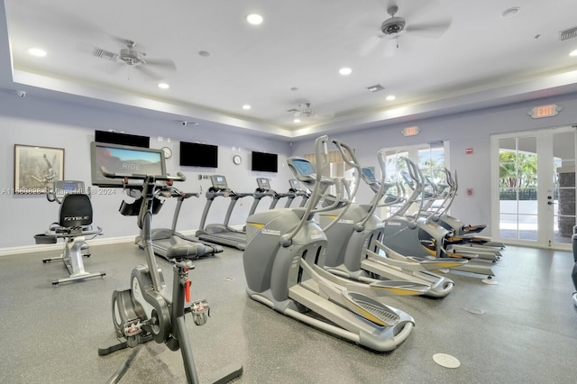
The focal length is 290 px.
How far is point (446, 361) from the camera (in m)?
2.01
